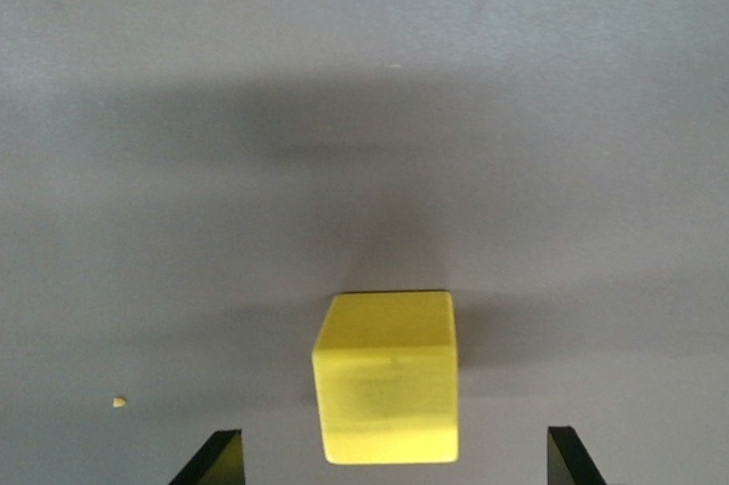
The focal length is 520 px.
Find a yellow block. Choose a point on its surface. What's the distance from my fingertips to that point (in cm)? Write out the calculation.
Where the fingertips would meet: pixel (395, 437), depth: about 16.4 cm
Yellow block: pixel (387, 364), depth: about 17.3 cm
Forward = object depth - fingertip depth = 17.3 - 16.4 = 0.9 cm
Right of the fingertips: about -0.4 cm
Down from the fingertips: about -2.1 cm
Distance = sqrt(forward^2 + right^2 + down^2) = sqrt(0.9^2 + (-0.4)^2 + (-2.1)^2) = 2.3 cm
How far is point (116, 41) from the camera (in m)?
0.187
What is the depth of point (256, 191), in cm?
20.6
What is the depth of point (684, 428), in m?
0.242
